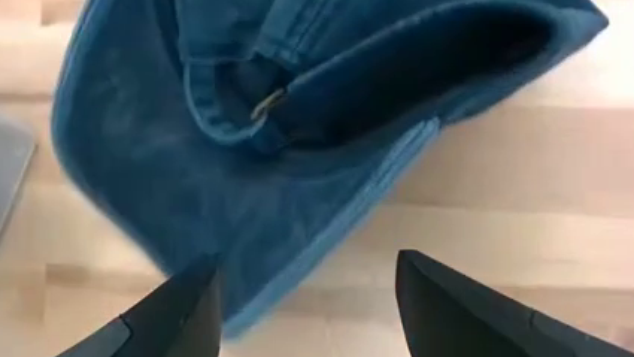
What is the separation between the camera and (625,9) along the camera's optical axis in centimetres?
20.5

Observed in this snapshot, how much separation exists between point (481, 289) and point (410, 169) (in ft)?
0.441

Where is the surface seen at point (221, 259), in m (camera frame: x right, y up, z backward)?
(-0.044, -0.037, -0.218)

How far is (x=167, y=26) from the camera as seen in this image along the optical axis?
207 millimetres

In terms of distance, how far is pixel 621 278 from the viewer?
0.203m

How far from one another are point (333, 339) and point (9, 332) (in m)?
0.187

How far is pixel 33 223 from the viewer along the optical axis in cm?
25.7

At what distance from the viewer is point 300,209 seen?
19.1cm

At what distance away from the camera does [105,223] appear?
0.815ft

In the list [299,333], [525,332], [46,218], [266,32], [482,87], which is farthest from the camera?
[46,218]

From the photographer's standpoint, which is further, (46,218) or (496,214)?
(46,218)

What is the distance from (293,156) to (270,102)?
25mm

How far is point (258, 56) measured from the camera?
20.8 cm

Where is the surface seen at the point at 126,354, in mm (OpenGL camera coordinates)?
(-24, -22, -58)

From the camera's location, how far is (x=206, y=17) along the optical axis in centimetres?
20.4

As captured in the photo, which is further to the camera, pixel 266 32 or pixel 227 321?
pixel 266 32

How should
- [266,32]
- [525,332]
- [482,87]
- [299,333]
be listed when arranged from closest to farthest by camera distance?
[525,332] < [482,87] < [266,32] < [299,333]

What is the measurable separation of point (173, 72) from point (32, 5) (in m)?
0.117

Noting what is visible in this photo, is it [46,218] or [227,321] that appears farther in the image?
[46,218]

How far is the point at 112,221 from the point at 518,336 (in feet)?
0.705

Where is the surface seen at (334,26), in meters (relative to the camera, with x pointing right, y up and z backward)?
(0.007, 0.061, -0.197)

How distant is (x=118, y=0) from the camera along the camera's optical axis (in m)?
0.200

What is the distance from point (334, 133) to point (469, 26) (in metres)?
0.069
